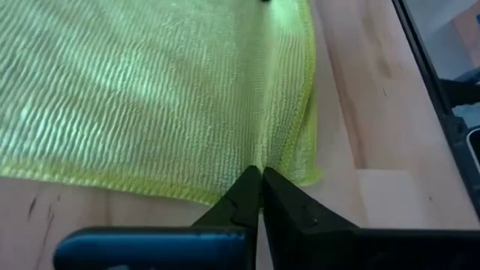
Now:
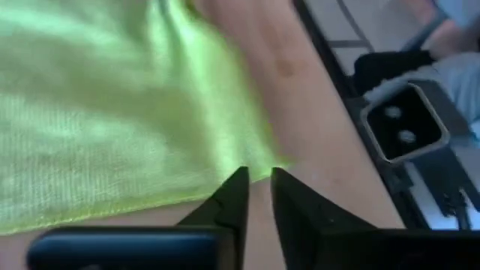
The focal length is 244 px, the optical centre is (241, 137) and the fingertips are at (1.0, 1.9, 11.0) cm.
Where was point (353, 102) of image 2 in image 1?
[448, 119]
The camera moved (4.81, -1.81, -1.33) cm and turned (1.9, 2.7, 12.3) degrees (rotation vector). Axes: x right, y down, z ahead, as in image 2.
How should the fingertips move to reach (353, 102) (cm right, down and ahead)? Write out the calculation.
In image 1: (448, 119)
Lens distortion: small
Corrected for the turn = (448, 119) rotated by (-1.9, -2.7, -12.3) degrees = (421, 87)
Disparity in x = 421 - 353 = 68 px
Pixels from centre = 421 - 241 = 180 px
Depth = (focal length · move right - pixels from centre · move ahead) / disparity = (244 · 4.81 - 180 · (-1.33)) / 68 = (1173.64 - (-239.4)) / 68 = 1413.04 / 68 = 20.8 cm
Right of the camera = (x - centre x) · depth / focal length = (353 - 241) · 20.8 / 244 = 9.5 cm
Down from the camera = (y - centre y) · depth / focal length = (102 - 137) · 20.8 / 244 = -3.0 cm
Offset = (right, down, depth) - fingertips = (9.5, -3.0, 20.8) - (1.0, 1.9, 11.0) = (8.5, -4.9, 9.8) cm
Is that point where the fingertips would close? no
